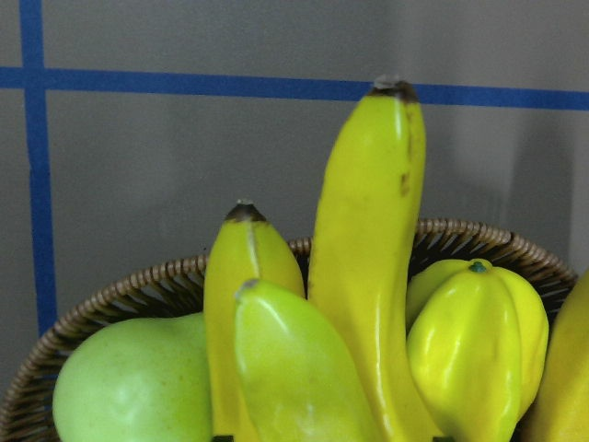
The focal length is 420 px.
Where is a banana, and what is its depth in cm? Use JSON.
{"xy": [373, 180], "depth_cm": 13.9}
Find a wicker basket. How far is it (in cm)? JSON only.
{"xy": [162, 290], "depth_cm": 19.2}
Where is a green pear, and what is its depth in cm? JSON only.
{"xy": [133, 384], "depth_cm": 15.8}
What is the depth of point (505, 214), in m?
0.24
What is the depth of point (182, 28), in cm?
20.7
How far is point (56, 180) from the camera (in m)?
0.21
